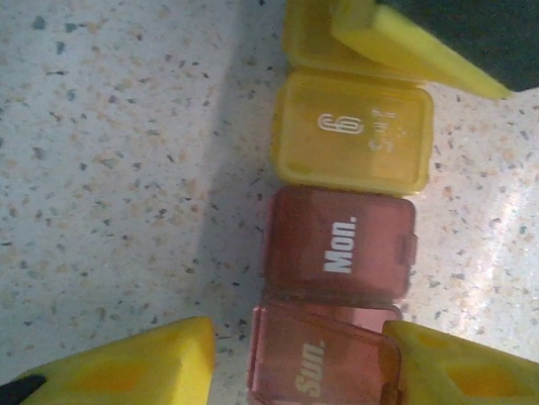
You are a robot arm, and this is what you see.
Under 0.022m from my fingertips to the yellow box at (351, 134)?
(a) No
(b) Yes
a
